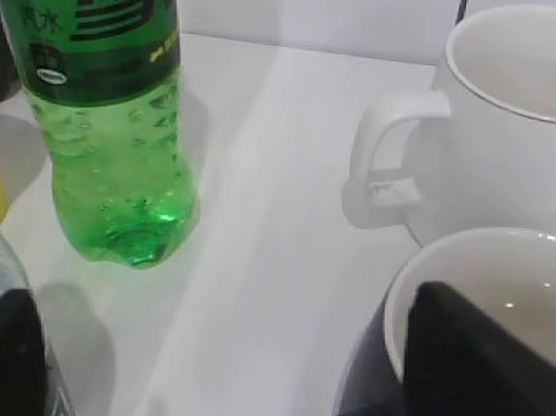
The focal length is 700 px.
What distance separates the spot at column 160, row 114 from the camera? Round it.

about 25 cm

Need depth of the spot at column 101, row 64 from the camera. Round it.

about 22 cm

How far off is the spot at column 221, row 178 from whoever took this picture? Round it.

about 34 cm

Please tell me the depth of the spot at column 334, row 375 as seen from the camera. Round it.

about 26 cm

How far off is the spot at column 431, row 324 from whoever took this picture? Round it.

about 11 cm

